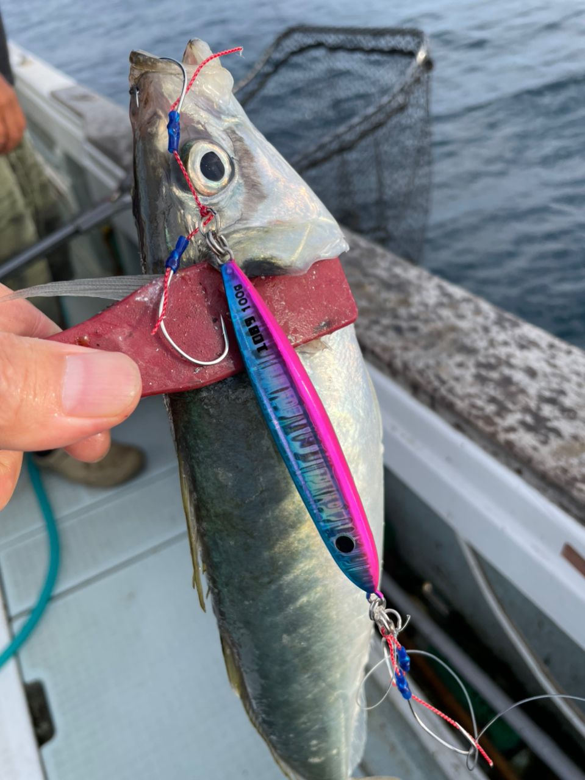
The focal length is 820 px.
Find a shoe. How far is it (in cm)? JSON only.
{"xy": [98, 471], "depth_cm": 161.4}
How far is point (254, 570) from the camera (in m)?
0.846
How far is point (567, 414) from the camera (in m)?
1.046
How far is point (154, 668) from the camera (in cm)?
128.9
